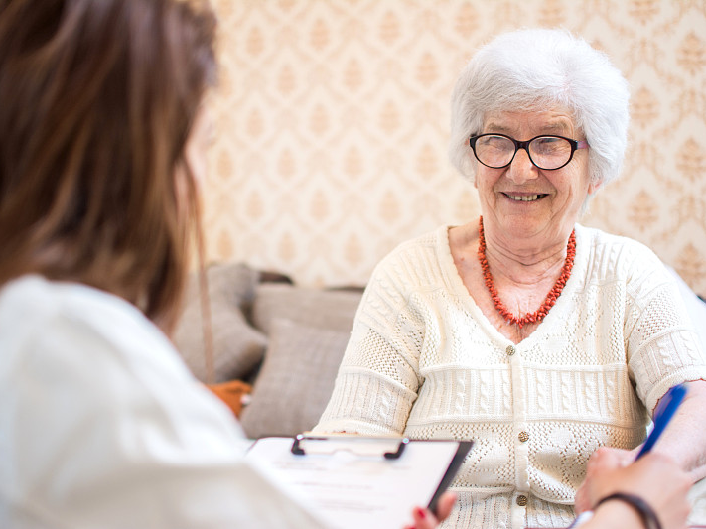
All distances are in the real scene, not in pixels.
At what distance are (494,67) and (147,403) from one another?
3.70 ft

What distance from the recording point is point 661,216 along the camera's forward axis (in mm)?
2561

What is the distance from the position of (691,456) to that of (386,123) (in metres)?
1.88

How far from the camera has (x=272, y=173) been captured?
2.99m

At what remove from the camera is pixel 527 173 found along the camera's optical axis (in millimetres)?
1446

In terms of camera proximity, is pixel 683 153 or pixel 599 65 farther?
pixel 683 153

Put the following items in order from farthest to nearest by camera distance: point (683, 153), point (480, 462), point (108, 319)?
point (683, 153), point (480, 462), point (108, 319)

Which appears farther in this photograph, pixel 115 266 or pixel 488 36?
pixel 488 36

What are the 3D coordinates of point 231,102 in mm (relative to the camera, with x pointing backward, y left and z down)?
(-3011, 505, -675)

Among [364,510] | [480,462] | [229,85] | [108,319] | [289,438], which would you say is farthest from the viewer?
[229,85]

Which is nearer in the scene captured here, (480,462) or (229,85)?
(480,462)

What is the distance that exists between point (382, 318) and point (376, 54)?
163 cm

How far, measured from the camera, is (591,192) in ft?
5.23

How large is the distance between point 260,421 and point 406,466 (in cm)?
146

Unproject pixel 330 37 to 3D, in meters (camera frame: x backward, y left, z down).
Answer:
(-2.86, 0.09, -0.90)

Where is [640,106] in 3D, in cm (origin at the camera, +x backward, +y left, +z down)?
(-256, -101, -55)

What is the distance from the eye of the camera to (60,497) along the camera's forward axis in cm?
52

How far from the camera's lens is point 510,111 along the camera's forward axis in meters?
1.46

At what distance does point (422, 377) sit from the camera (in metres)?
1.45

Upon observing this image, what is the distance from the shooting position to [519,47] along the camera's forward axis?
148cm

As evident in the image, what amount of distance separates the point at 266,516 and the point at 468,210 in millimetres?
2255

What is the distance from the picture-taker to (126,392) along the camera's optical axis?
527 mm

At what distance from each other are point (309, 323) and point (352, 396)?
1.19 m
